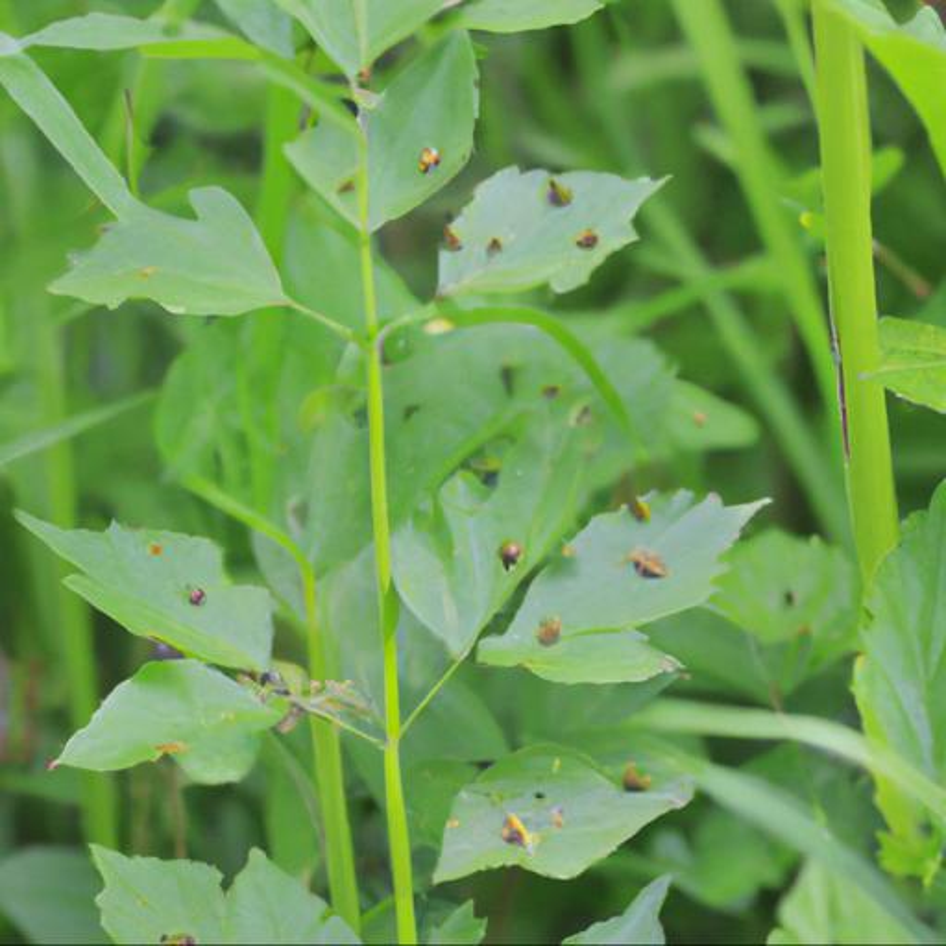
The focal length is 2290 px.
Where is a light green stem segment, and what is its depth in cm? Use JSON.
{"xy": [331, 775], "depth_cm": 54.0}
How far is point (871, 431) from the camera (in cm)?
53.1
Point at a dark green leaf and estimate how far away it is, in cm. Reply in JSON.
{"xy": [167, 590], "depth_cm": 49.5}
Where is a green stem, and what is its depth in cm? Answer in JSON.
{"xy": [387, 577], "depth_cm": 49.9}
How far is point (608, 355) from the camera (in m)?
0.653
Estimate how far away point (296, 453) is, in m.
0.616
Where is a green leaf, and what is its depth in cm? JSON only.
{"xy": [619, 592], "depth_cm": 49.6}
